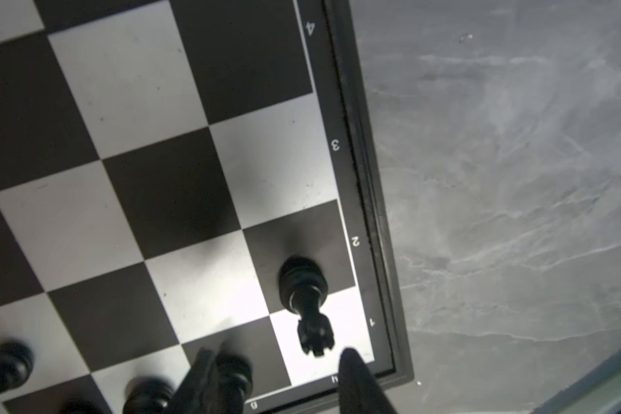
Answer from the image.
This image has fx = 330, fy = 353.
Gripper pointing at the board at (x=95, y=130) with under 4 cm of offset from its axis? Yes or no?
no
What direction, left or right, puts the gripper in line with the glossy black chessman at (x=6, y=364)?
Left for the glossy black chessman at (x=6, y=364).
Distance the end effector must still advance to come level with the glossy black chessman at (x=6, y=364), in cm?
1.6 cm ahead.
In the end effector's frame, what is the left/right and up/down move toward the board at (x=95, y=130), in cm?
It's 5.6 cm to the left and 5.4 cm up in the gripper's frame.
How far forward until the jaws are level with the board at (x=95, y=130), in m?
Estimated 0.038 m.
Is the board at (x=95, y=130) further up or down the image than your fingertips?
The board at (x=95, y=130) is further up in the image.
